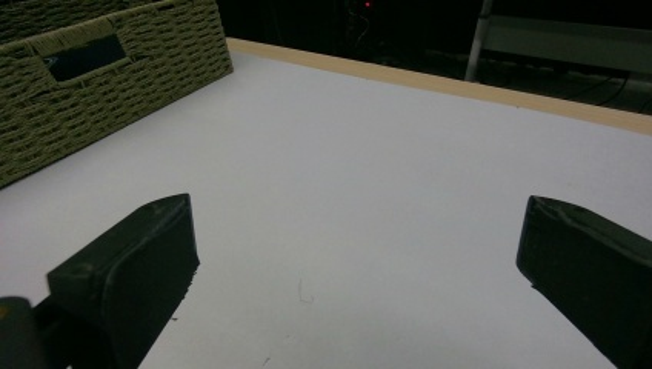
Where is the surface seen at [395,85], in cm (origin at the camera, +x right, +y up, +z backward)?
(9.6, 13.5, -45.6)

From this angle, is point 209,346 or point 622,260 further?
point 209,346

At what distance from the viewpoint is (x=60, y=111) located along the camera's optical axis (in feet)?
1.159

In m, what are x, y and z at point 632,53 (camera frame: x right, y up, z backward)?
(1.169, 0.499, -1.266)

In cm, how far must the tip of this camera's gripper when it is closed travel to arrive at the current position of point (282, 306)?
14.3

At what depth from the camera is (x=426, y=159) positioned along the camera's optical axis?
336mm

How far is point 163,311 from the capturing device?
7.2 cm

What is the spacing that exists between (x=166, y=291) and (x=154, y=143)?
35.6 cm

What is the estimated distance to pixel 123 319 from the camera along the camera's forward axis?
6.0cm

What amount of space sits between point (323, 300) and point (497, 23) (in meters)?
1.605

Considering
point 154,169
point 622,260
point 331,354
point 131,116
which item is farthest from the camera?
point 131,116

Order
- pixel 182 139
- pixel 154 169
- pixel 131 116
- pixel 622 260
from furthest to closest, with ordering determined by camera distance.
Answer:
1. pixel 131 116
2. pixel 182 139
3. pixel 154 169
4. pixel 622 260

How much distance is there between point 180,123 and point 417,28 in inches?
60.43

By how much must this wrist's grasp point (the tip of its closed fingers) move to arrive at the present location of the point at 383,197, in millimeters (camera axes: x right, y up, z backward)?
(43, -6, -187)

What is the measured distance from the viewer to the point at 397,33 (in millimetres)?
1818

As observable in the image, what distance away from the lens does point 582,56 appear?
4.423 ft

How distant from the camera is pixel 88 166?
1.170 feet

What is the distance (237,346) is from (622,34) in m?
1.700

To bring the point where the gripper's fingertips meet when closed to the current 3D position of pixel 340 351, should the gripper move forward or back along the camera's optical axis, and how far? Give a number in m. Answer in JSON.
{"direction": "forward", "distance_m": 0.091}

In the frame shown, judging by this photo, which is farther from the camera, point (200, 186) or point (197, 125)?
point (197, 125)

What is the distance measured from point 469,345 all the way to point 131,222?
0.204 meters

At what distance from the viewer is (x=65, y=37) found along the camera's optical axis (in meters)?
0.340

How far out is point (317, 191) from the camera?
1.015 ft

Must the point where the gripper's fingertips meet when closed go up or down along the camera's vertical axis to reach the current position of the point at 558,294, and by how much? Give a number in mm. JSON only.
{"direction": "down", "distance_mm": 19}

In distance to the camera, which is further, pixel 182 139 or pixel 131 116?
pixel 131 116

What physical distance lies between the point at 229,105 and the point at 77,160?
18.3 cm

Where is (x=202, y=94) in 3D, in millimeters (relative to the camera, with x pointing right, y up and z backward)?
(-173, 125, -467)
